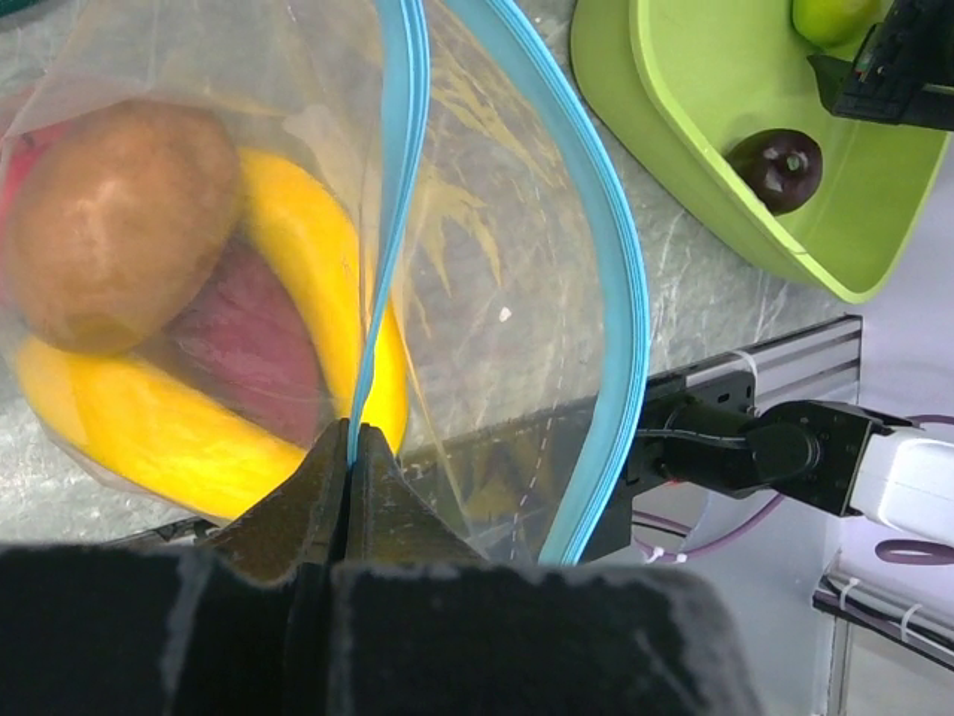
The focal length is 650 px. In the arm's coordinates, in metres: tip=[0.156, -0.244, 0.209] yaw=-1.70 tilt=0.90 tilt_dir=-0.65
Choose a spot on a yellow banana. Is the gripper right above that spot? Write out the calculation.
Yellow banana: pixel (301, 231)
Where the gripper would land: (228, 377)
Offset right in the picture ≈ 0.028 m
Offset up in the picture ≈ 0.052 m
Picture right, in the arm's axes = (cos(yaw), sin(yaw)) = (cos(-1.70), sin(-1.70)) = (-0.129, -0.992)
Picture up, in the arm's axes = (-sin(yaw), cos(yaw)) = (0.992, -0.129)
Move = offset right × picture right + offset up × picture up = 0.028 × (-0.129, -0.992) + 0.052 × (0.992, -0.129) = (0.048, -0.034) m
Goal = tip + move = (0.156, -0.244) + (0.048, -0.034) = (0.204, -0.278) m
Length of the move = √(0.048² + (-0.034)²) = 0.059 m
Lined up (within 0.02 m)? 0.059 ≥ 0.02, so no
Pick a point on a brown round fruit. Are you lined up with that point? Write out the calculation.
Brown round fruit: pixel (117, 223)
Where the gripper would land: (228, 377)
Offset right in the picture ≈ -0.036 m
Offset up in the picture ≈ 0.053 m
Picture right, in the arm's axes = (cos(yaw), sin(yaw)) = (cos(-1.70), sin(-1.70)) = (-0.129, -0.992)
Picture up, in the arm's axes = (-sin(yaw), cos(yaw)) = (0.992, -0.129)
Move = offset right × picture right + offset up × picture up = -0.036 × (-0.129, -0.992) + 0.053 × (0.992, -0.129) = (0.057, 0.029) m
Goal = tip + move = (0.156, -0.244) + (0.057, 0.029) = (0.213, -0.215) m
Length of the move = √(0.057² + 0.029²) = 0.064 m
Lined up (within 0.02 m)? 0.064 ≥ 0.02, so no
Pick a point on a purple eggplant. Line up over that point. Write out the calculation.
Purple eggplant: pixel (775, 157)
Where the gripper would land: (228, 377)
Offset right in the picture ≈ 0.407 m
Offset up in the picture ≈ 0.119 m
Picture right, in the arm's axes = (cos(yaw), sin(yaw)) = (cos(-1.70), sin(-1.70)) = (-0.129, -0.992)
Picture up, in the arm's axes = (-sin(yaw), cos(yaw)) = (0.992, -0.129)
Move = offset right × picture right + offset up × picture up = 0.407 × (-0.129, -0.992) + 0.119 × (0.992, -0.129) = (0.066, -0.419) m
Goal = tip + move = (0.156, -0.244) + (0.066, -0.419) = (0.222, -0.663) m
Length of the move = √(0.066² + (-0.419)²) = 0.424 m
Lined up before moving (within 0.02 m)? 0.424 ≥ 0.02, so no
